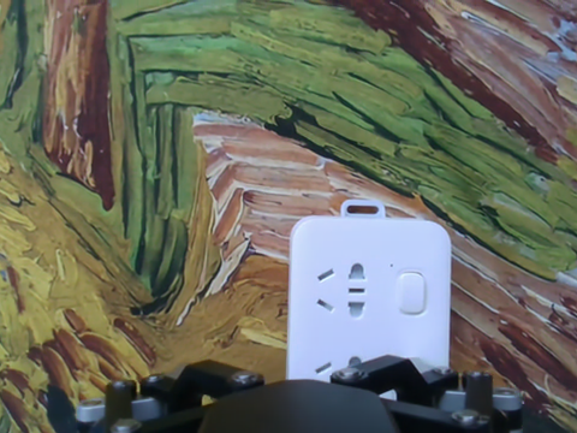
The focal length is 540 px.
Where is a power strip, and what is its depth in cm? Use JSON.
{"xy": [368, 257], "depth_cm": 25.1}
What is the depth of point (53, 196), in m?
0.27
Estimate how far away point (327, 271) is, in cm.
25.0
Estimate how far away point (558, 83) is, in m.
0.28
